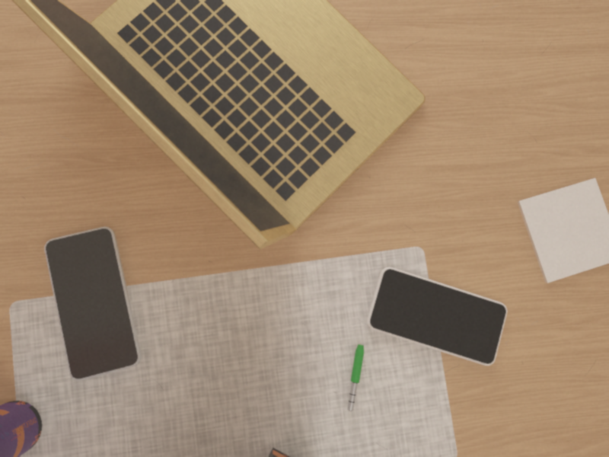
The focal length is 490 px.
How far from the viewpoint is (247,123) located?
54.3cm

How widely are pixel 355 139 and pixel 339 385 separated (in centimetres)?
26.9

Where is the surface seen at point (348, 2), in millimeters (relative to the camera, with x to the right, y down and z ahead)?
(52, -266, 581)

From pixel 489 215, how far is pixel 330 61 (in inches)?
9.87

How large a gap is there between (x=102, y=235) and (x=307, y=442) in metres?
0.307

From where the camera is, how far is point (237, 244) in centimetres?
53.9

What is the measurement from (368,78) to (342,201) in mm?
143

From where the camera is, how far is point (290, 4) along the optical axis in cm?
56.3

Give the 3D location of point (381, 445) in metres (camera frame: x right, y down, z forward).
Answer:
(0.082, 0.231, 0.525)

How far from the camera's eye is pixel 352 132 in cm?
55.0

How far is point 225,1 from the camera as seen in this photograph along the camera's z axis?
558mm

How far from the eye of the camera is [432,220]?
0.558m

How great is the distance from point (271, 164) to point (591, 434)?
1.510 feet

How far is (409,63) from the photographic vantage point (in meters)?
0.578

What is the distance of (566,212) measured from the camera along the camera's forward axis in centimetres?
56.5

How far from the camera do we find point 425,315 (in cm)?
53.6

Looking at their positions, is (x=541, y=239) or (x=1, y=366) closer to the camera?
(x=1, y=366)

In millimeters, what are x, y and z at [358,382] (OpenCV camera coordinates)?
(58, 163, 523)

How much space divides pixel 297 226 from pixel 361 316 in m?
0.120
